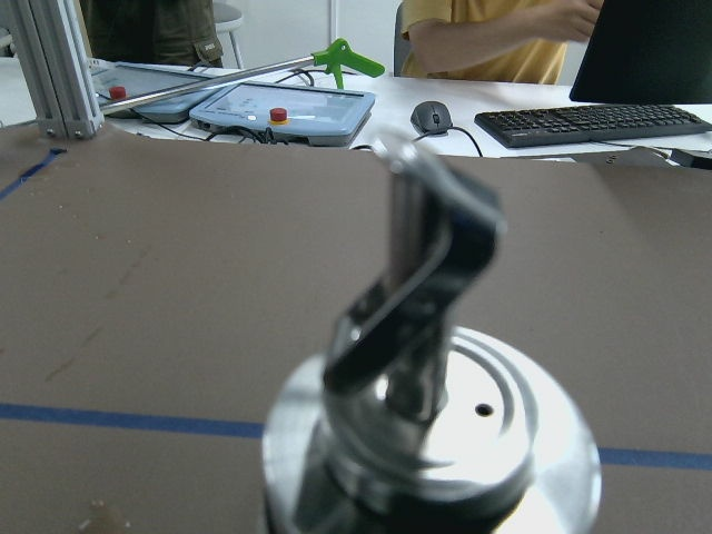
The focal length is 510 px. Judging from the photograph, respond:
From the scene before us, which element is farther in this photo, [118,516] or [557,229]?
[557,229]

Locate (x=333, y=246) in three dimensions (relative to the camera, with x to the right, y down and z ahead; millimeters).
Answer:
(-21, -16, 445)

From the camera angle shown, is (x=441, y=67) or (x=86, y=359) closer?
(x=86, y=359)

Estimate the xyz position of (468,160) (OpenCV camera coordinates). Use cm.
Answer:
(13.0, -12.2, 60.0)

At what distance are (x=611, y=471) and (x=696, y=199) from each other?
38.9 centimetres

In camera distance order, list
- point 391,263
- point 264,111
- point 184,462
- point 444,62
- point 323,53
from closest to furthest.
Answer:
1. point 391,263
2. point 184,462
3. point 264,111
4. point 323,53
5. point 444,62

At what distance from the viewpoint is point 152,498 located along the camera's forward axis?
0.836ft

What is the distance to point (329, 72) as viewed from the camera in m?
1.05

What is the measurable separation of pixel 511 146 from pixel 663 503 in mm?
722

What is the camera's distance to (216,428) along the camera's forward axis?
29.0cm

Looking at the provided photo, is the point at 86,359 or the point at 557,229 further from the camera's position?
the point at 557,229

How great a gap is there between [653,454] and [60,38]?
635mm

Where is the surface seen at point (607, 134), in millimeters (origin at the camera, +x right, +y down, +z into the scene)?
(458, -240, 939)

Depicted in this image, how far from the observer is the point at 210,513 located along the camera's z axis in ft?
0.82

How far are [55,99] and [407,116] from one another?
0.62 m

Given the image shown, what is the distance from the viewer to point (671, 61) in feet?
2.15

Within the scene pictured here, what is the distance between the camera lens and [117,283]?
0.40 meters

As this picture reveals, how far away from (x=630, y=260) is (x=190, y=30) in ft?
4.63

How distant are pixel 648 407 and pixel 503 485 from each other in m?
0.20

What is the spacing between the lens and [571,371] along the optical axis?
1.101ft

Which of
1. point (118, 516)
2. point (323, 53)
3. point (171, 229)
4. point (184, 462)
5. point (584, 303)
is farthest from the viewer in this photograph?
point (323, 53)

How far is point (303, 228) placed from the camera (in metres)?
0.47

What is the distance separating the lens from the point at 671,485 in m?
0.27
